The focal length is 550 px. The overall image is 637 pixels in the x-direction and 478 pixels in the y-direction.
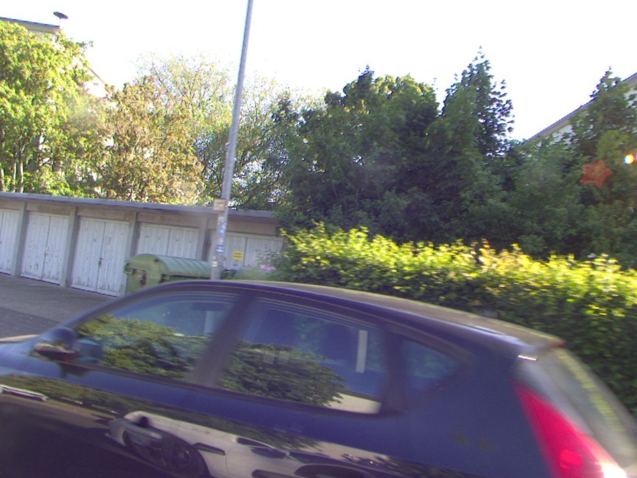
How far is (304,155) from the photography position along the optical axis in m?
13.1

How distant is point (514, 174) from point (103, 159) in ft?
70.5

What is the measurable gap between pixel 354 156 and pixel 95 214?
958 centimetres

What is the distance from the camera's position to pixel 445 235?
11989mm

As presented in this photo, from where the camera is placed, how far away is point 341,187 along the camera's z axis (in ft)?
42.2

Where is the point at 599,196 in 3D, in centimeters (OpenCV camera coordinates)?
(575, -83, 1122)

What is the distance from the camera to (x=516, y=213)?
36.1 ft

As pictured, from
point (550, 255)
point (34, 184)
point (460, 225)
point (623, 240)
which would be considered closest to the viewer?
point (623, 240)

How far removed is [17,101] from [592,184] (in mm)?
27730

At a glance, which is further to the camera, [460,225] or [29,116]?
[29,116]

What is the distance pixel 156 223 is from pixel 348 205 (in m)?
6.57

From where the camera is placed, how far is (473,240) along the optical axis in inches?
469

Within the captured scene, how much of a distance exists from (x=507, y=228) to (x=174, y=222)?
9.22 meters

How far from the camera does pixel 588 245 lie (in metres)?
10.9

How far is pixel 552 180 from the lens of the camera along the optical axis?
1060 cm

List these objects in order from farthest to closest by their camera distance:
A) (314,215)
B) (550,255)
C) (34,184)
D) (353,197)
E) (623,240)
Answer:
(34,184)
(353,197)
(314,215)
(550,255)
(623,240)

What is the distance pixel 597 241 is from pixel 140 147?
23.0 meters

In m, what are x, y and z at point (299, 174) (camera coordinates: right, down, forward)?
(-0.47, -1.48, 13.28)

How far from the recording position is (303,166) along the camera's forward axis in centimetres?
1293

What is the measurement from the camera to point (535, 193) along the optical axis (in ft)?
36.1

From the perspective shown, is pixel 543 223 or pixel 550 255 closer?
pixel 550 255

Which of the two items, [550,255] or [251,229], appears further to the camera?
[251,229]

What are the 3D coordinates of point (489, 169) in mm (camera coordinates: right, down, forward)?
(3914, -1520, 12587)
